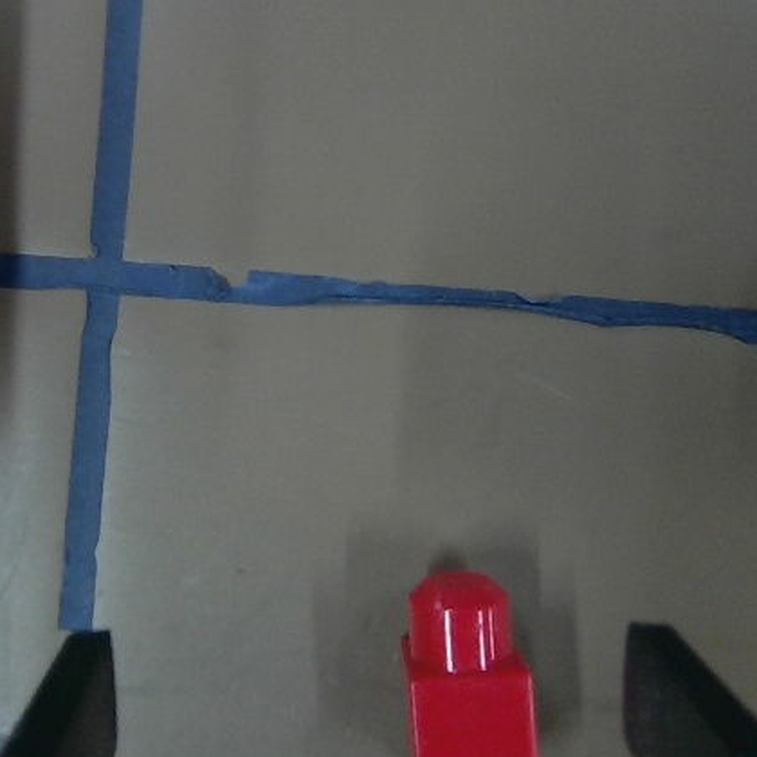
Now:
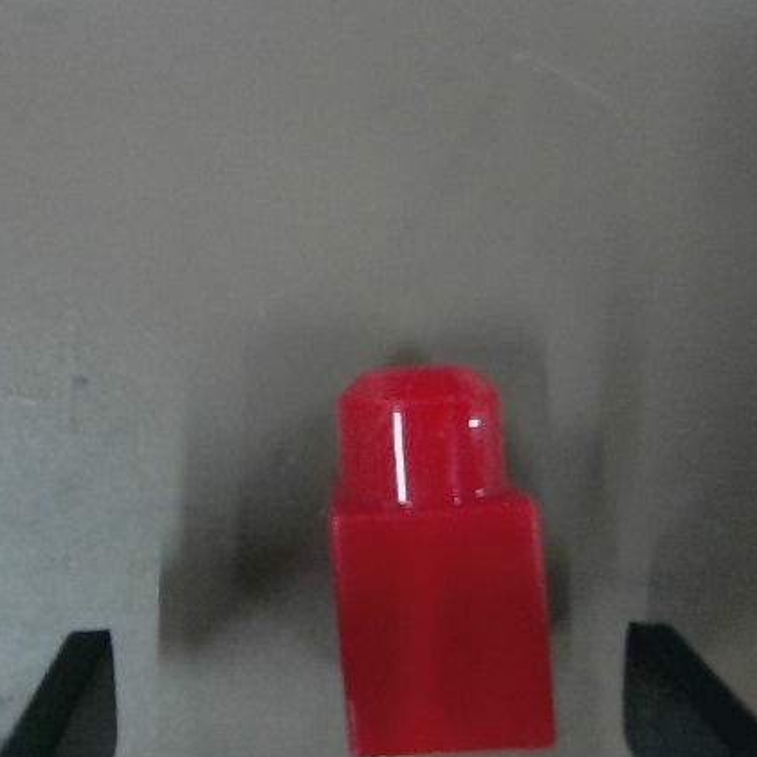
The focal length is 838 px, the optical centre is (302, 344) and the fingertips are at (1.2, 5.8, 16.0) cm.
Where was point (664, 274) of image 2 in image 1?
[613, 511]
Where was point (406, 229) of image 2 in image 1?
[448, 480]
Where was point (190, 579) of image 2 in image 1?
[309, 701]
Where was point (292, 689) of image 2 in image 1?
out of view
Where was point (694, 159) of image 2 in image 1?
[632, 439]
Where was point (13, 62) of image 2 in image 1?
[201, 371]
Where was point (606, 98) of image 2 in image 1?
[575, 401]
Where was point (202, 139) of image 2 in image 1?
[319, 421]
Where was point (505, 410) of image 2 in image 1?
[512, 600]
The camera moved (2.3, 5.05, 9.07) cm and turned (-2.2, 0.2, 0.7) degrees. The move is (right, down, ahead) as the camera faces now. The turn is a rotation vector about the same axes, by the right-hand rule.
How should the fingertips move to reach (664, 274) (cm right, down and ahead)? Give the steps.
Same point in image 1: (613, 511)
Lens distortion: small
With the camera's turn undone = (613, 511) rotated by (2.2, -0.2, -0.7) degrees = (609, 474)
Parallax in y = 474 - 274 = 200 px
Pixels from centre = 474 - 344 = 130 px
Depth = (focal length * move down - pixels from centre * move ahead) / parallax = (838 * 5.05 - 130 * 9.07) / 200 = (4231.9 - 1179.1) / 200 = 3052.8 / 200 = 15.3 cm
Right of the camera = (x - centre x) * depth / focal length = (664 - 302) * 15.3 / 838 = 6.6 cm
Down from the camera = (y - centre y) * depth / focal length = (274 - 344) * 15.3 / 838 = -1.3 cm
Offset = (right, down, depth) - fingertips = (6.6, -1.3, 15.3) - (1.2, 5.8, 16.0) = (5.4, -7.1, -0.7) cm
Between the fingers? no
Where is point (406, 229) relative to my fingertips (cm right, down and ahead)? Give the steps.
Same point in image 1: (448, 480)
Lens distortion: small
With the camera's turn undone = (448, 480) rotated by (2.2, -0.2, -0.7) degrees = (446, 445)
Parallax in y = 445 - 229 = 216 px
Pixels from centre = 445 - 344 = 101 px
Depth = (focal length * move down - pixels from centre * move ahead) / parallax = (838 * 5.05 - 101 * 9.07) / 216 = (4231.9 - 916.07) / 216 = 3315.83 / 216 = 15.4 cm
Right of the camera = (x - centre x) * depth / focal length = (406 - 302) * 15.4 / 838 = 1.9 cm
Down from the camera = (y - centre y) * depth / focal length = (229 - 344) * 15.4 / 838 = -2.1 cm
Offset = (right, down, depth) - fingertips = (1.9, -2.1, 15.4) - (1.2, 5.8, 16.0) = (0.7, -7.9, -0.6) cm
Between the fingers? no
